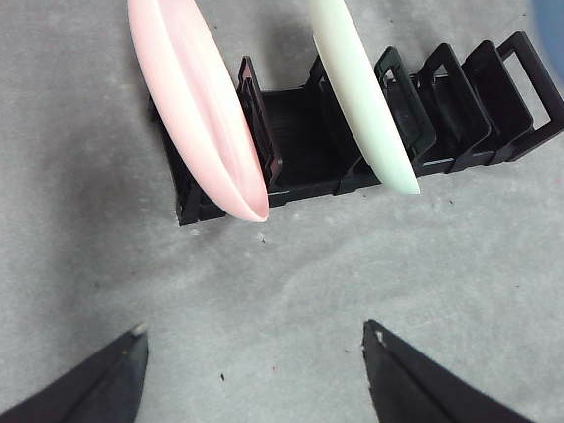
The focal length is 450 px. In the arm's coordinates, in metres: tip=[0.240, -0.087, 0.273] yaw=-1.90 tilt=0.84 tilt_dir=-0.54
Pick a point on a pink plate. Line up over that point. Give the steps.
Pink plate: at (211, 143)
Where the gripper would land: (183, 409)
Offset right in the image ≈ -0.007 m (measured parallel to the ground, though from here the point appears right of the landing spot)
Offset up in the image ≈ 0.131 m
Image right, in the arm's axes = (cos(yaw), sin(yaw)) = (cos(-1.90), sin(-1.90)) = (-0.323, -0.946)
Image up, in the arm's axes = (-sin(yaw), cos(yaw)) = (0.946, -0.323)
Move = offset right * image right + offset up * image up = -0.007 * (-0.323, -0.946) + 0.131 * (0.946, -0.323) = (0.126, -0.036) m
New position = tip + move = (0.240, -0.087) + (0.126, -0.036) = (0.366, -0.123) m
Distance to move = sqrt(0.126^2 + (-0.036)^2) = 0.131 m
Lined up to begin with (within 0.02 m)? 0.131 >= 0.02, so no
